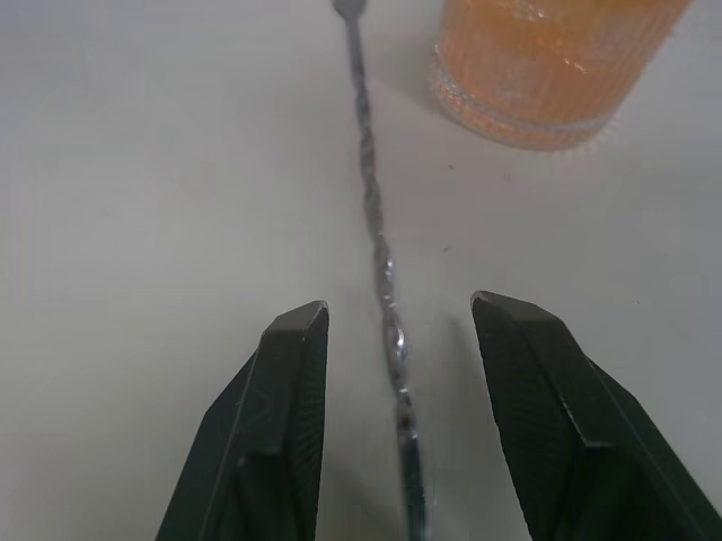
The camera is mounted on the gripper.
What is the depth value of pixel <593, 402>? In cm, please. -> 6.1 cm.
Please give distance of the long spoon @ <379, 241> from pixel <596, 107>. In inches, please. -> 3.0 in.
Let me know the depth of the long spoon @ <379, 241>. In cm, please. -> 12.6 cm.
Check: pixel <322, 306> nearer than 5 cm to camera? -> No.
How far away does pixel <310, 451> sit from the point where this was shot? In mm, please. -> 71 mm.
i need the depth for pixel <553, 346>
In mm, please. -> 70 mm.
